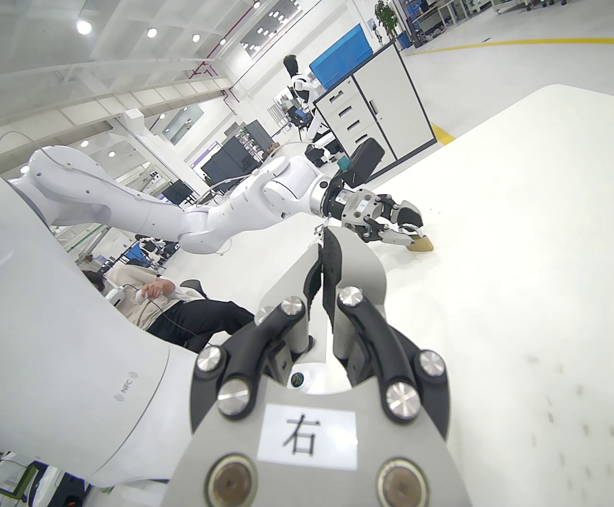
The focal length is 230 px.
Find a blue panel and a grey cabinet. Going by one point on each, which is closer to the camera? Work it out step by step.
Blue panel: at (341, 52), depth ~ 162.6 cm
Grey cabinet: at (384, 110), depth ~ 187.5 cm
Comparison: 162.6 < 187.5
Closer to the camera: blue panel
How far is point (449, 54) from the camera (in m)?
3.656
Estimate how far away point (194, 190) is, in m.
4.961
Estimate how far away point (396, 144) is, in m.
2.051
